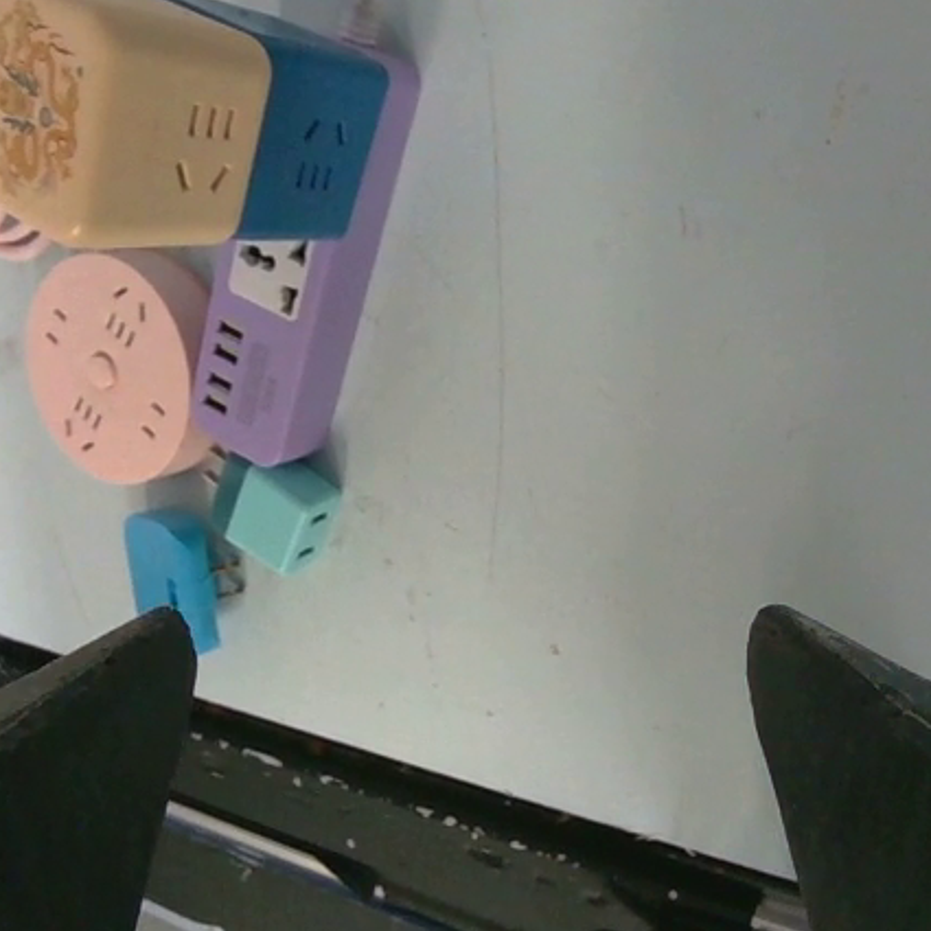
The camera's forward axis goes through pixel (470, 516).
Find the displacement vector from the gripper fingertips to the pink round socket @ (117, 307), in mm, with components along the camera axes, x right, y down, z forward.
[-147, -105, 244]

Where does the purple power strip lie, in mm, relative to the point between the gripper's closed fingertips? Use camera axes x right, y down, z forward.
[-71, -88, 206]

